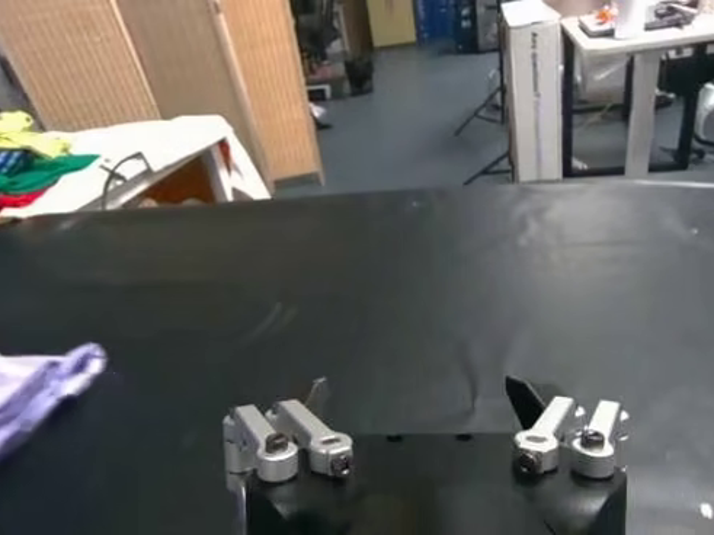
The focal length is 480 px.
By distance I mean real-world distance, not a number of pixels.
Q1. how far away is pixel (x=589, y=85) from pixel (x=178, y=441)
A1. about 3708 mm

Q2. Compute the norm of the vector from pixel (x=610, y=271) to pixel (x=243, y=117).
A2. about 2141 mm

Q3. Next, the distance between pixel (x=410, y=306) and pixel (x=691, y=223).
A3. about 273 mm

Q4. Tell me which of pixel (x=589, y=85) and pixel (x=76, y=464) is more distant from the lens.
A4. pixel (x=589, y=85)

